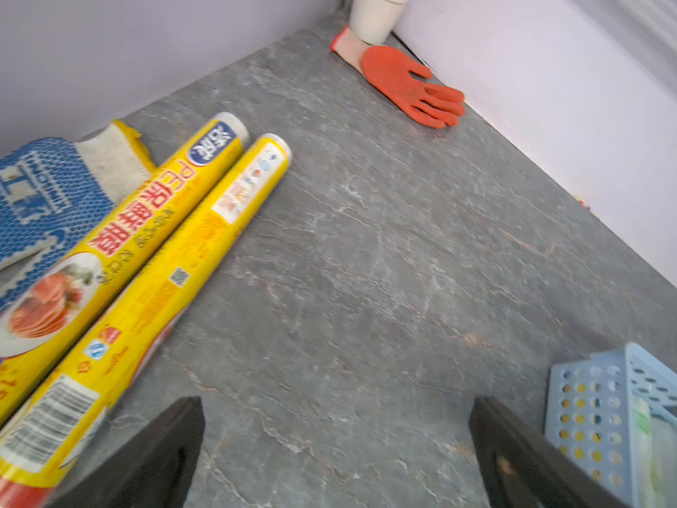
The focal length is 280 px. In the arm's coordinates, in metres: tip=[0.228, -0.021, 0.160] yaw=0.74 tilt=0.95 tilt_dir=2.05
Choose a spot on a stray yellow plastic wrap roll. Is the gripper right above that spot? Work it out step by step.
Stray yellow plastic wrap roll: at (21, 466)
Spot straight below the gripper: (262, 400)
Gap right in the picture: about -0.128 m
Gap up in the picture: about -0.028 m
Picture right, in the arm's axes = (cos(yaw), sin(yaw)) = (cos(0.74), sin(0.74)) = (0.738, 0.674)
Picture up, in the arm's axes = (-sin(yaw), cos(yaw)) = (-0.674, 0.738)
Move = gap right * picture right + gap up * picture up = -0.128 * (0.738, 0.674) + (-0.028) * (-0.674, 0.738) = (-0.076, -0.107) m
Goal = tip + move = (0.228, -0.021) + (-0.076, -0.107) = (0.152, -0.128) m
Length of the move = sqrt((-0.076)^2 + (-0.107)^2) = 0.131 m
Lined up (within 0.02 m)? 0.131 >= 0.02, so no
